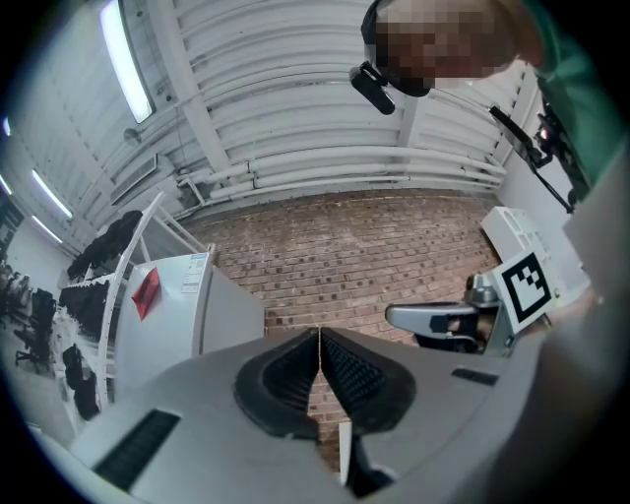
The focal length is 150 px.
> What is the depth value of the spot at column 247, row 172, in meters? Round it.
1.15m.
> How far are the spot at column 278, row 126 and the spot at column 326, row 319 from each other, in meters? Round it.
1.73m.
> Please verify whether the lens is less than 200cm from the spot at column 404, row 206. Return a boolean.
True
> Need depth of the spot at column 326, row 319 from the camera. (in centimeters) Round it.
88cm.
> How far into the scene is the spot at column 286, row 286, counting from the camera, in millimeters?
1006mm.
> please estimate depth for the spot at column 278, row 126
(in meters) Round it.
1.16m.
